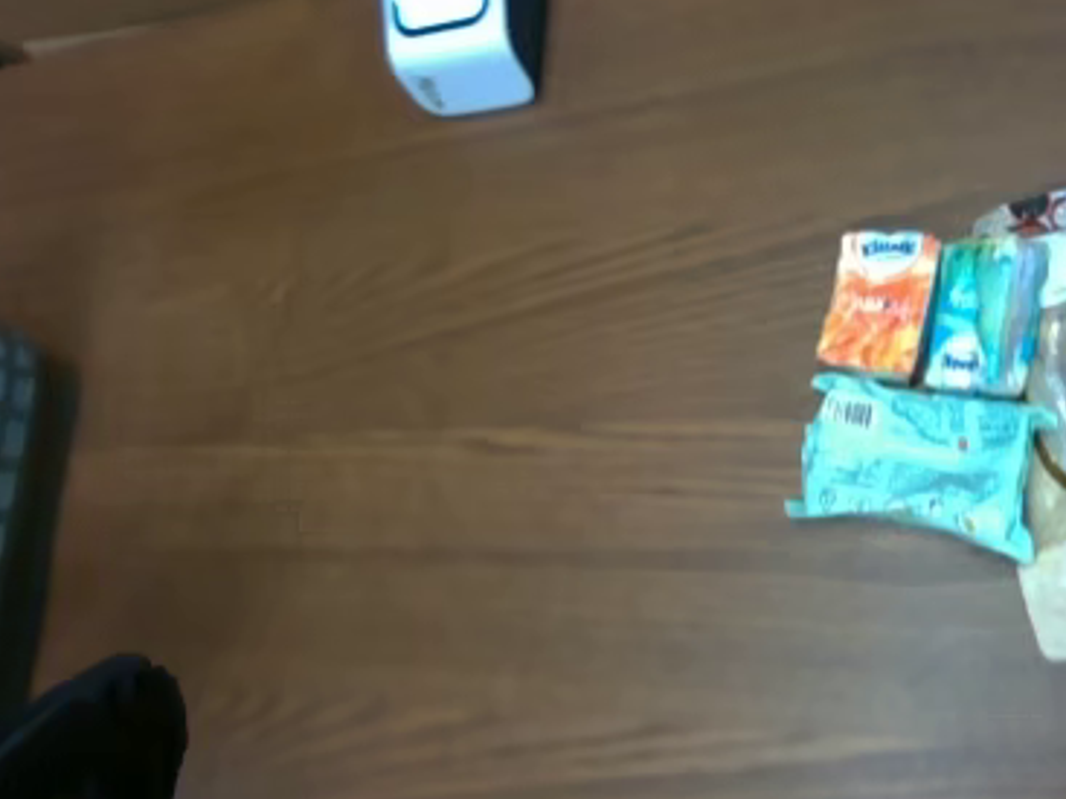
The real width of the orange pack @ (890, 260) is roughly 49 mm.
